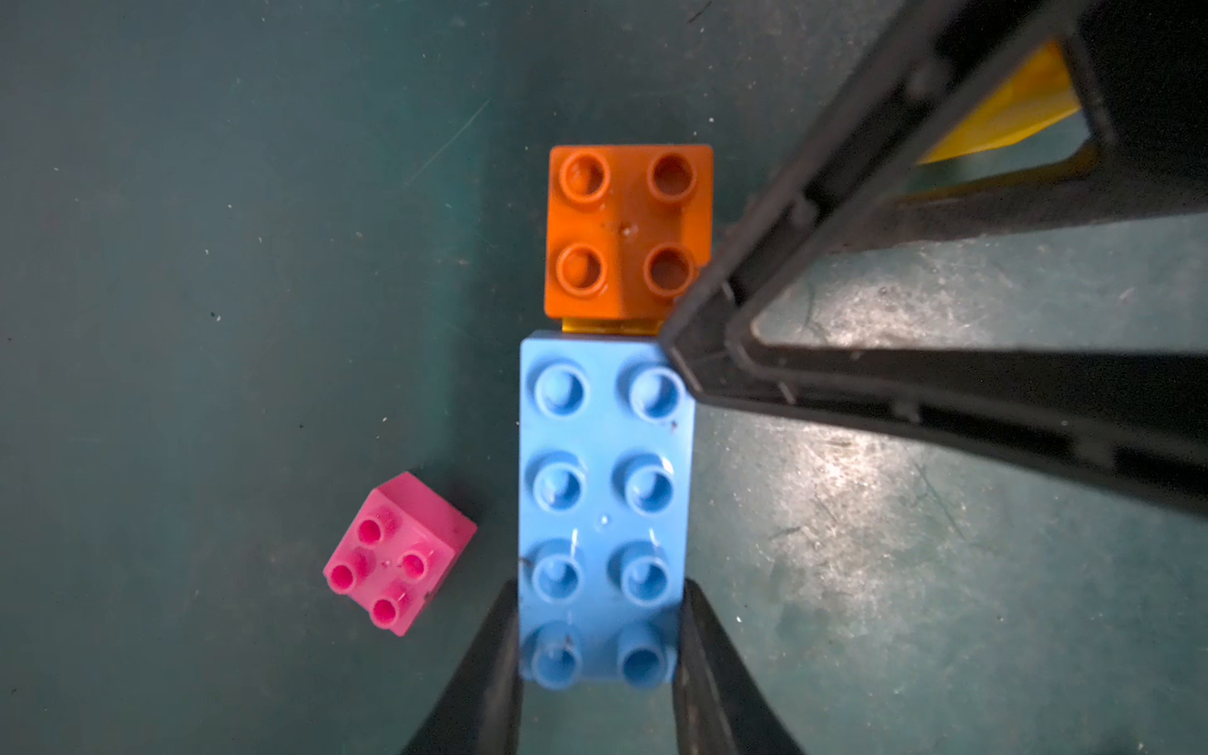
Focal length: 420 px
If I'm facing the camera, should I look to my right or left of the blue brick seen at [606, 402] to find the pink square studded plastic brick seen at [404, 541]? Right.
If this photo were mirrored horizontally, would the blue brick seen at [606, 402] appear to the left or right of the pink square studded plastic brick seen at [404, 541]? Left.
